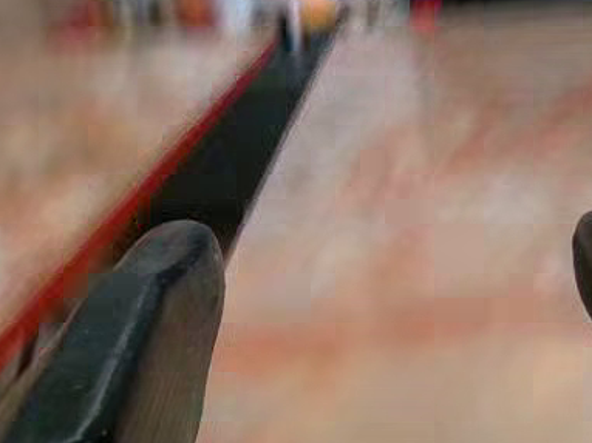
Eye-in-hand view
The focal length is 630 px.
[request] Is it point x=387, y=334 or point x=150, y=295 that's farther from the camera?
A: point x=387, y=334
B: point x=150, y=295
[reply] A: point x=387, y=334
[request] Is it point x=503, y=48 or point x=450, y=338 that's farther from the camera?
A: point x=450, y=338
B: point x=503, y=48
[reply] B: point x=503, y=48
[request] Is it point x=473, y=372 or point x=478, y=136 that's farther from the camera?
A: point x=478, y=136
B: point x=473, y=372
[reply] A: point x=478, y=136
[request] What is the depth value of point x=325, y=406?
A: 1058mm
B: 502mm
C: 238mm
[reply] C: 238mm
